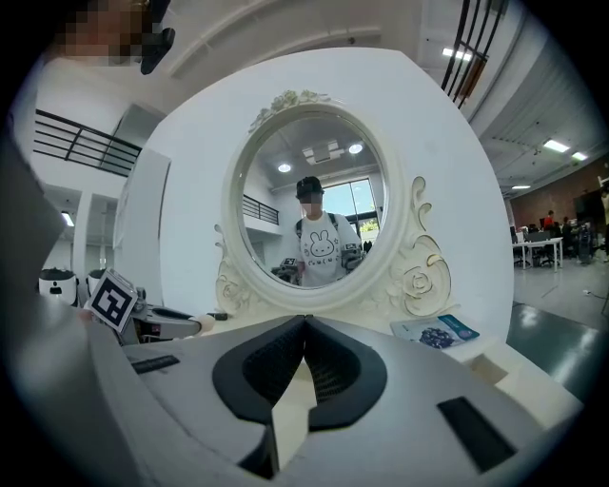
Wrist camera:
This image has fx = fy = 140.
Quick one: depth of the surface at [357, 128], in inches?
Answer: About 12.8 in.
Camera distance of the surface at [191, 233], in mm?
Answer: About 537 mm from the camera.
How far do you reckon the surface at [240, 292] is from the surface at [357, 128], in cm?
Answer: Roughly 58.5 cm.
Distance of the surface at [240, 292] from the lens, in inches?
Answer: That's 15.8 in.
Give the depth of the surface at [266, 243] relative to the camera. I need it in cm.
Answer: It's roughly 42.8 cm from the lens.
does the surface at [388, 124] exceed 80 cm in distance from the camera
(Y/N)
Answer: N
